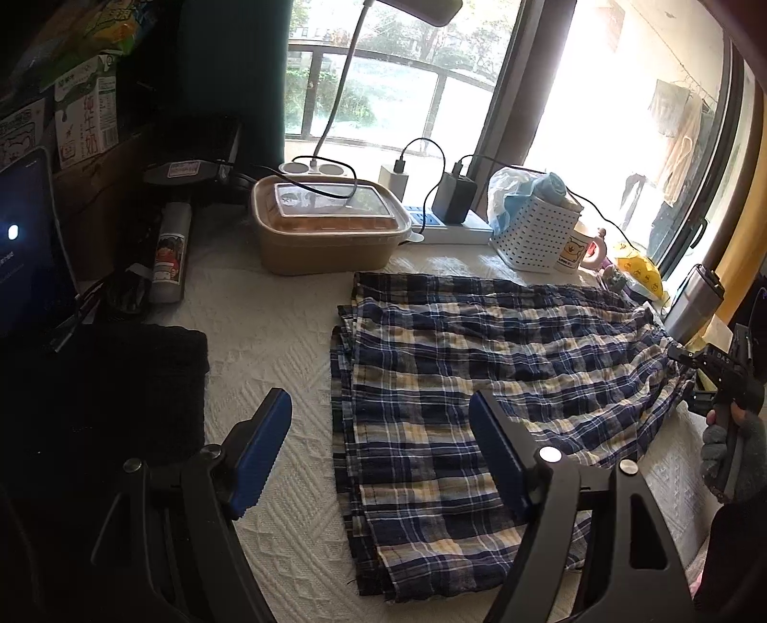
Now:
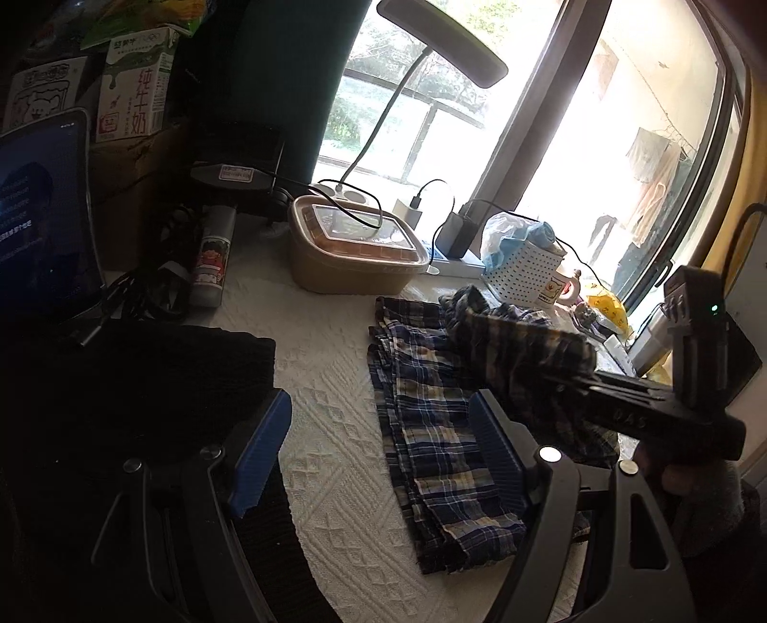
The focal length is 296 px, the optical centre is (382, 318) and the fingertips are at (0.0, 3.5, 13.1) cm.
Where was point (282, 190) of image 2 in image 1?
[241, 175]
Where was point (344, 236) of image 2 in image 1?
[307, 211]
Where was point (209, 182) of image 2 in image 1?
[159, 182]
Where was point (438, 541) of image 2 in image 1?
[374, 563]
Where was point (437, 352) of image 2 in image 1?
[416, 331]
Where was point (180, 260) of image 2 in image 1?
[144, 261]
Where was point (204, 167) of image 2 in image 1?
[155, 168]
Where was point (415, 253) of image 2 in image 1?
[394, 221]
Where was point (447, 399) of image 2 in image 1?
[422, 388]
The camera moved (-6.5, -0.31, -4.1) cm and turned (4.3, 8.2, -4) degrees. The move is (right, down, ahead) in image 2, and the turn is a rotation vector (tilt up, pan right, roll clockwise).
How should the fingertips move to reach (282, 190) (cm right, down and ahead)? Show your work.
Same point in image 1: (241, 175)
Lens distortion: too large to triangulate
Estimated depth ≈ 28.7 cm
Right of the camera ≈ -10.8 cm
Down from the camera ≈ -13.9 cm
Offset = (right, down, depth) − fingertips = (-10.8, -13.9, 28.7) − (0.0, 3.5, 13.1) = (-10.8, -17.4, 15.6) cm
Is that point where the fingertips would close? no
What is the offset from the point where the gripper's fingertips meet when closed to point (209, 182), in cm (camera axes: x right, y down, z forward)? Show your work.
Same point in image 1: (159, 182)
Lens distortion: too large to triangulate
Estimated depth ≈ 21.0 cm
Right of the camera ≈ -15.4 cm
Down from the camera ≈ -12.1 cm
Offset = (right, down, depth) − fingertips = (-15.4, -12.1, 21.0) − (0.0, 3.5, 13.1) = (-15.4, -15.6, 7.9) cm
Is that point where the fingertips would close? no
